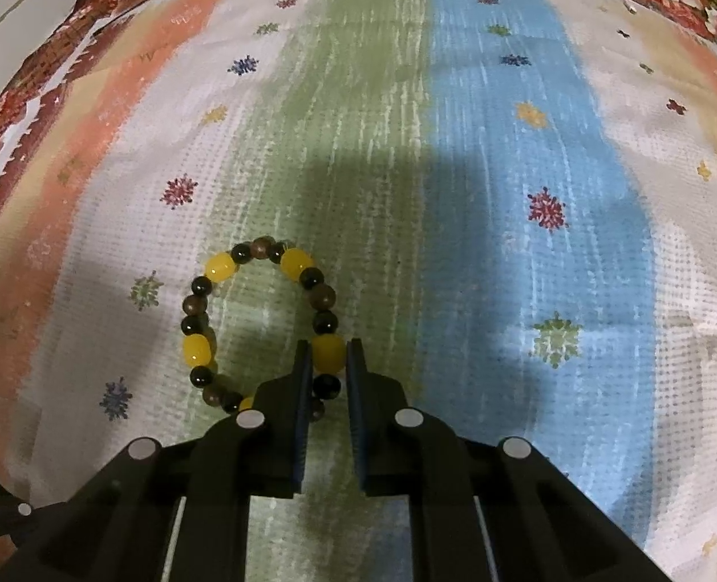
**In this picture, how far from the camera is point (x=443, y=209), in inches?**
6 in

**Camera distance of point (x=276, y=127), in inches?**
7 in

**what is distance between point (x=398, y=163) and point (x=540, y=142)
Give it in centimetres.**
8 cm

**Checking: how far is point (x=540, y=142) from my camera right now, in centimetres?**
16 cm

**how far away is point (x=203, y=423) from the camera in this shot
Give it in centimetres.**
13 cm

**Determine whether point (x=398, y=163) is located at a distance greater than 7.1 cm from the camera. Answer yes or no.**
yes

